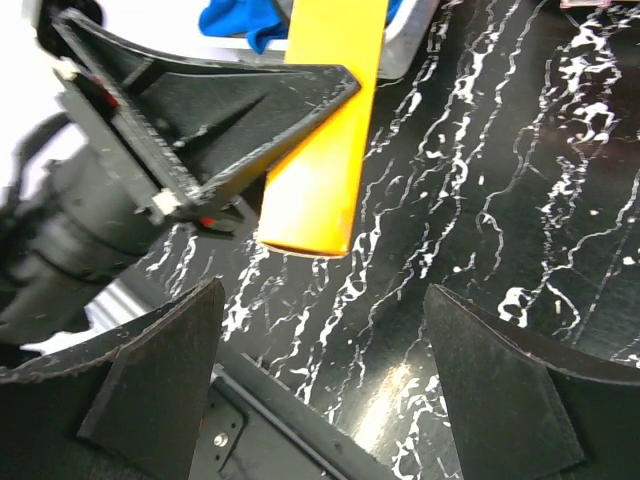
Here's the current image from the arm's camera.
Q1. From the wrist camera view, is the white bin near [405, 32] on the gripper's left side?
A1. Nope.

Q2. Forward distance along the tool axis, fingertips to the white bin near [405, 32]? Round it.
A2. 0.36 m.

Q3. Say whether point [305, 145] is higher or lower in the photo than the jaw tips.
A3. Higher.

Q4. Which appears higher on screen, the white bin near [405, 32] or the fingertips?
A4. The white bin near [405, 32].

